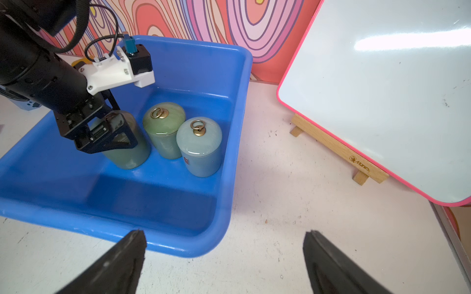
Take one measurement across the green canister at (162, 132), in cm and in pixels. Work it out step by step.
Actual size ≈ 9.8 cm
Opposite edges: (160, 153), (166, 102)
Size in the image = sqrt((166 - 160)^2 + (153 - 102)^2) = 51 px
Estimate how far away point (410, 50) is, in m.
0.250
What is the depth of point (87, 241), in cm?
27.3
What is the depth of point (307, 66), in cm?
33.8
